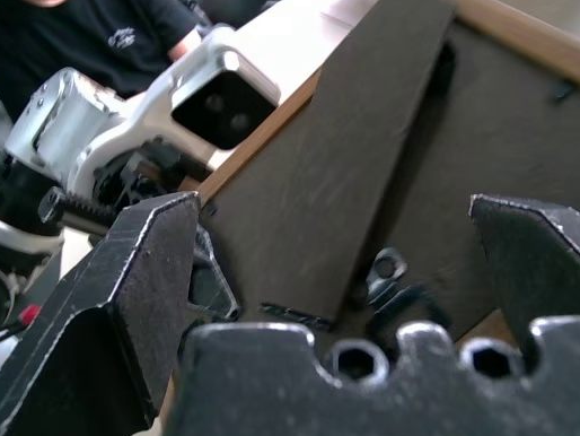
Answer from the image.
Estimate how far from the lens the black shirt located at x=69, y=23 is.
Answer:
Its depth is about 91.9 cm.
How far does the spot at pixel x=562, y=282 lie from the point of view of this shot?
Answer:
Estimated at 6.9 cm.
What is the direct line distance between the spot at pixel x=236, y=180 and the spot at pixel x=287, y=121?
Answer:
Close to 3.7 cm.
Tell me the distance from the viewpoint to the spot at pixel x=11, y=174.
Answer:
Maybe 26.3 cm.
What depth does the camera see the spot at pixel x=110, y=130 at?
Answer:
Looks like 21.3 cm.
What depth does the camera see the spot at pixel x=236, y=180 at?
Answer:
Looks like 21.3 cm.
